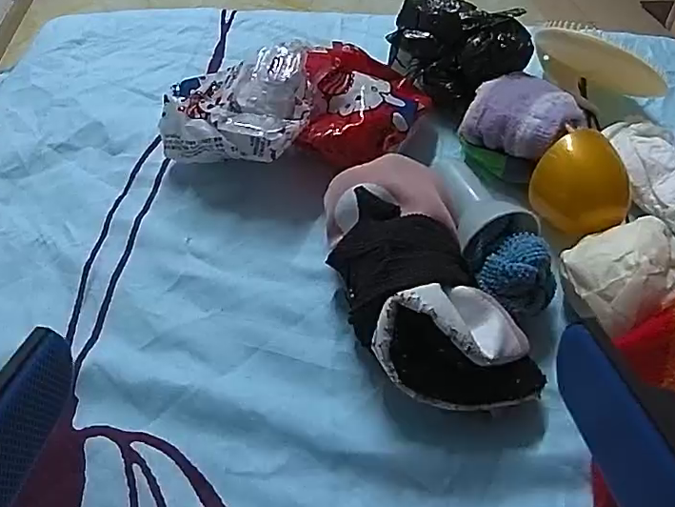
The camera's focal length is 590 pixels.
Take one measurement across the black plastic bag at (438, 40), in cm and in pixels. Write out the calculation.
Physical size: about 6.4 cm
Edges: (395, 21), (513, 74)
Size in the image = sqrt((513 - 395)^2 + (74 - 21)^2) = 129 px
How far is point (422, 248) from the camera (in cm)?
17.8
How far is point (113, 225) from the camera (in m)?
0.224
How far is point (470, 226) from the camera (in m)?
0.196
